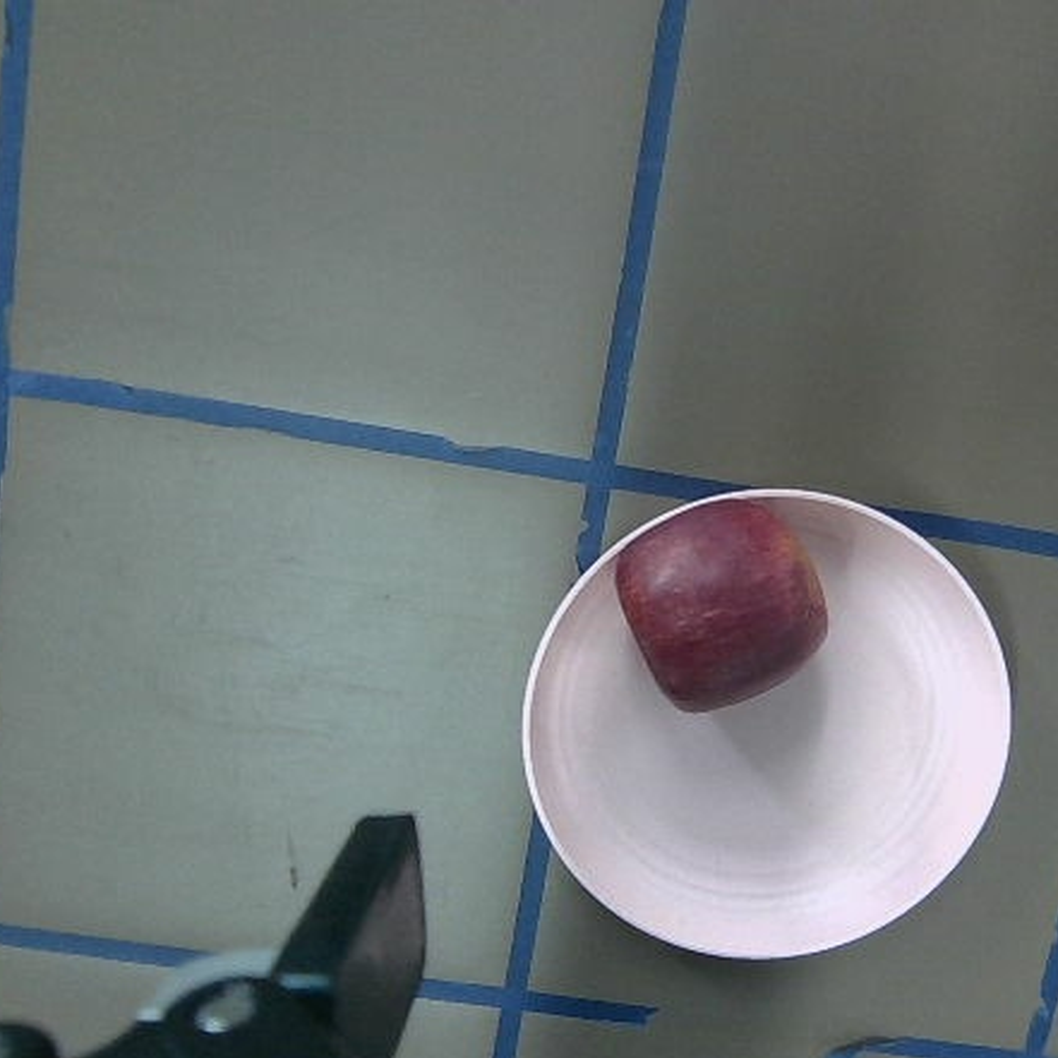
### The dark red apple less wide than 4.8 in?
yes

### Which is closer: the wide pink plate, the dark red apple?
the dark red apple

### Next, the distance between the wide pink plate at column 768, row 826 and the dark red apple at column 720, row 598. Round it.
about 6 in

